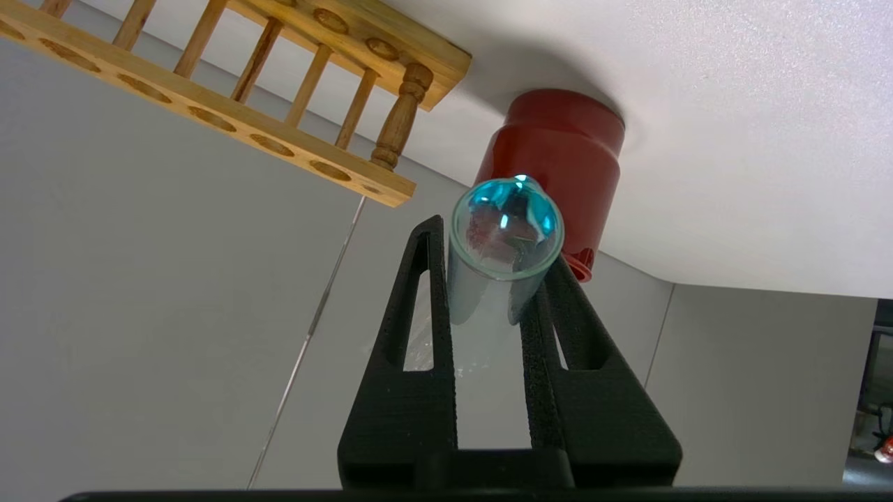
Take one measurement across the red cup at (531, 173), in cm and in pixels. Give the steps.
Real size ~ 7.4 cm
Endpoints: (482, 160), (612, 196)
Size in the image = sqrt((612 - 482)**2 + (196 - 160)**2) = 135 px
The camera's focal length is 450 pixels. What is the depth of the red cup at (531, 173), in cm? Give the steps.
Distance from the camera = focal length * real size / size in the image = 450 * 7.4 / 135 = 24.7 cm
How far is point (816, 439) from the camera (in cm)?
68.4
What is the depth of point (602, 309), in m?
0.54
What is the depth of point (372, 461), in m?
0.07
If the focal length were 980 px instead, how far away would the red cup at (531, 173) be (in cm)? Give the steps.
Distance from the camera = focal length * real size / size in the image = 980 * 7.4 / 135 = 53.7 cm
